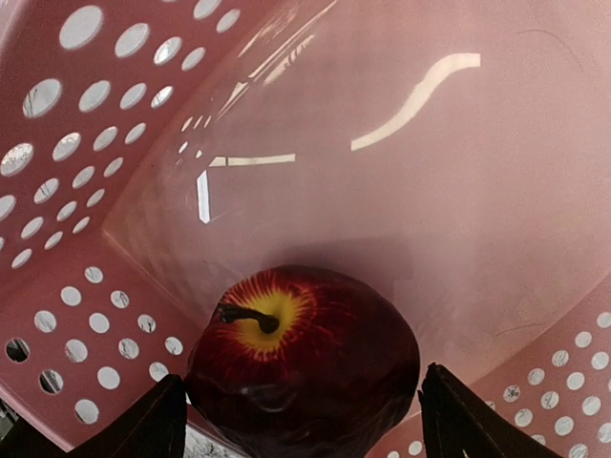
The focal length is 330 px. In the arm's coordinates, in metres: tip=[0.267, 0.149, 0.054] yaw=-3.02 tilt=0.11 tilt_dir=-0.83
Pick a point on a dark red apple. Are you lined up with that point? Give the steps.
Dark red apple: pixel (304, 364)
Spot straight below the gripper: (301, 393)
Gap right in the picture ≈ 0.001 m
Gap up in the picture ≈ 0.024 m
Picture right, in the arm's axes = (cos(yaw), sin(yaw)) = (cos(-3.02), sin(-3.02)) = (-0.993, -0.121)
Picture up, in the arm's axes = (-sin(yaw), cos(yaw)) = (0.121, -0.993)
Move = gap right × picture right + gap up × picture up = 0.001 × (-0.993, -0.121) + 0.024 × (0.121, -0.993) = (0.002, -0.024) m
Target = tip + move = (0.267, 0.149) + (0.002, -0.024) = (0.269, 0.125) m
Length of the move = √(0.002² + (-0.024)²) = 0.024 m
Lined up (within 0.02 m)? 0.024 ≥ 0.02, so no
